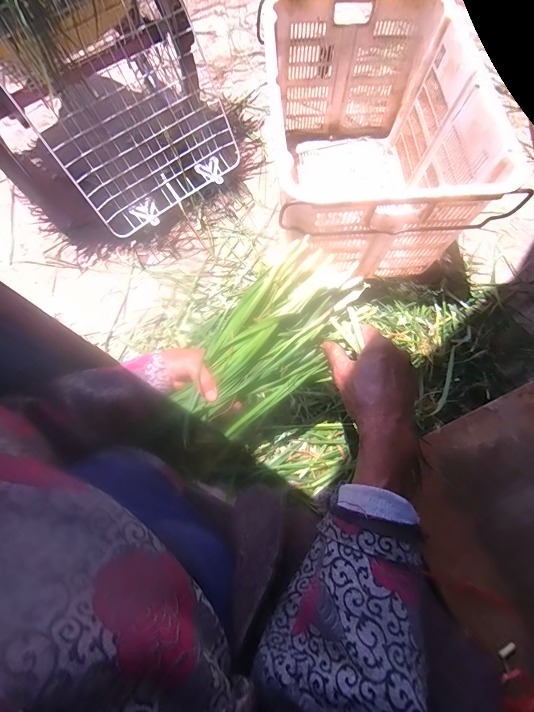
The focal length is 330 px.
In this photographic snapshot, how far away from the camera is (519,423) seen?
21.82 inches

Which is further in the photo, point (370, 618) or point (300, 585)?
point (300, 585)

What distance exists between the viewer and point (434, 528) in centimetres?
50.3

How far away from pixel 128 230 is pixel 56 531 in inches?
33.39

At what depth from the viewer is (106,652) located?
0.168m

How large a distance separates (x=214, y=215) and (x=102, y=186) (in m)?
0.338

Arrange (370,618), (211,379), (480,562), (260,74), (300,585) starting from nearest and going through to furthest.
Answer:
(370,618)
(300,585)
(211,379)
(480,562)
(260,74)

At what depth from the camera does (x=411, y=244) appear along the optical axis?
0.805m

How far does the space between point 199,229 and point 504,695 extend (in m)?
1.157

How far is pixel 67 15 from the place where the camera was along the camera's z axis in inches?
25.96

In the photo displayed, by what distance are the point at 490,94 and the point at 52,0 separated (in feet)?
3.023

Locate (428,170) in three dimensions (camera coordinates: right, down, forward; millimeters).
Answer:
(460, -531, 934)

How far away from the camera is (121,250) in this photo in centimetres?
101.4

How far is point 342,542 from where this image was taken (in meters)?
0.280

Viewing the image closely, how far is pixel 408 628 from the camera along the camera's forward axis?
0.809ft

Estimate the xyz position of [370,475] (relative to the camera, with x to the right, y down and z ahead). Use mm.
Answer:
(89, 101, 290)

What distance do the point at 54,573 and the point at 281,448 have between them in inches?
17.54

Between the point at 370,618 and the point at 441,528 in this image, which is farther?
the point at 441,528

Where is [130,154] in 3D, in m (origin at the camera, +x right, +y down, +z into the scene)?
(-0.341, -0.507, 0.820)

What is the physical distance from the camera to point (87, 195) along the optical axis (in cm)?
80.2

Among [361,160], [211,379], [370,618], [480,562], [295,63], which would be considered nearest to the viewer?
[370,618]

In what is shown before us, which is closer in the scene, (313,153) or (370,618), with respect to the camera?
(370,618)

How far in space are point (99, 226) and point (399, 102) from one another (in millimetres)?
1064
